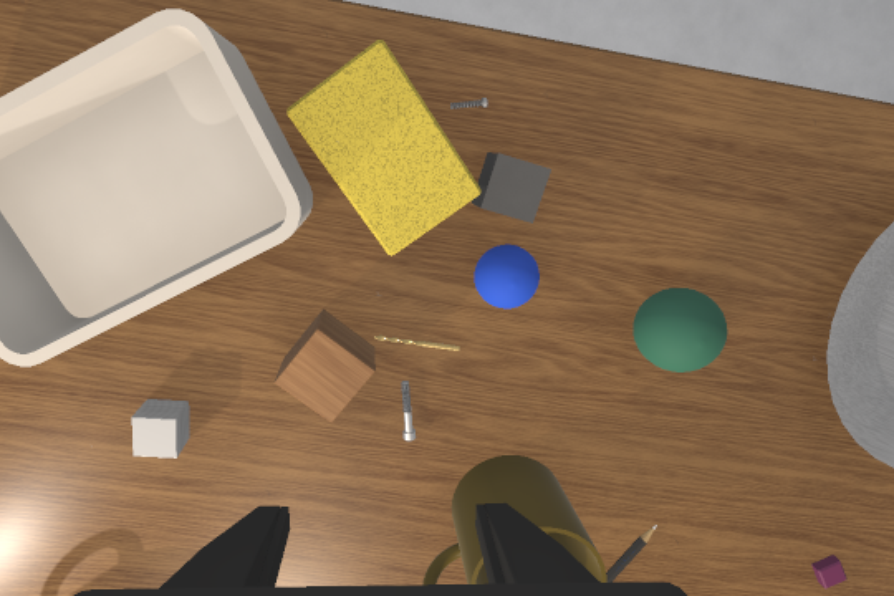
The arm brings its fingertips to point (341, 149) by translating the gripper 3 centimetres left, 9 centimetres up and 23 centimetres forward.
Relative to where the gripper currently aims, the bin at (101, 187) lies 18 centimetres left and 6 centimetres up.
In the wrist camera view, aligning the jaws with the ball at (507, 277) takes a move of 8 centimetres right and 1 centimetre up.
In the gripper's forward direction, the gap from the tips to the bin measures 26 centimetres.
